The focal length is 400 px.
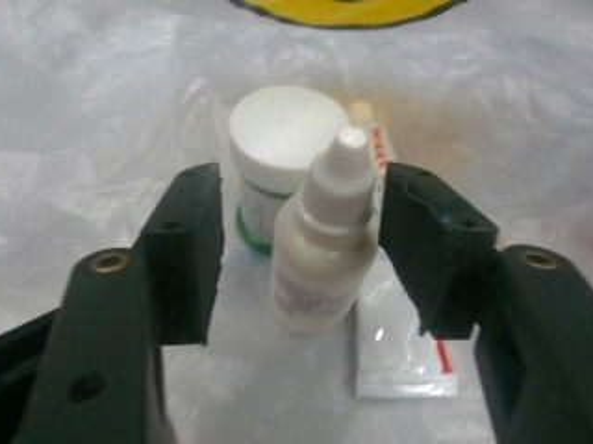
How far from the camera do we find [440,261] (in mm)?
64

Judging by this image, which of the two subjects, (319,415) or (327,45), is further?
(327,45)

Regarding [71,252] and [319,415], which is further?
[71,252]

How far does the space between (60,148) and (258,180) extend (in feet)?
0.373

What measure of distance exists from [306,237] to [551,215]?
0.141 meters

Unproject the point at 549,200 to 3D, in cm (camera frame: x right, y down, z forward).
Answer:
(11.7, -1.0, 19.0)

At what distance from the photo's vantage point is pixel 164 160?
0.181 metres

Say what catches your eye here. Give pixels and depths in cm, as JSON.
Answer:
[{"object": "small dropper bottle", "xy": [321, 250], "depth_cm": 10.2}, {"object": "flat tube", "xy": [403, 356], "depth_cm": 14.0}, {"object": "white-capped jar", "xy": [282, 154], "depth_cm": 12.6}]

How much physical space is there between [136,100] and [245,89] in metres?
0.056

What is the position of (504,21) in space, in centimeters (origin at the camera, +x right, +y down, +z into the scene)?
(13.8, -13.3, 27.0)

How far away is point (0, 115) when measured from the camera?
0.638 feet

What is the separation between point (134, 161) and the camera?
0.180 meters

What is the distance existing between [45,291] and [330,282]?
0.109 metres

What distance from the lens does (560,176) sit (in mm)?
199

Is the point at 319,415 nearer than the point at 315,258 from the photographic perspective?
No

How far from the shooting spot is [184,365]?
5.33 inches

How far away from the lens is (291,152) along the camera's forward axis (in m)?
0.127

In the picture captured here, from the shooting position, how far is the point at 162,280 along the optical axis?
0.064m
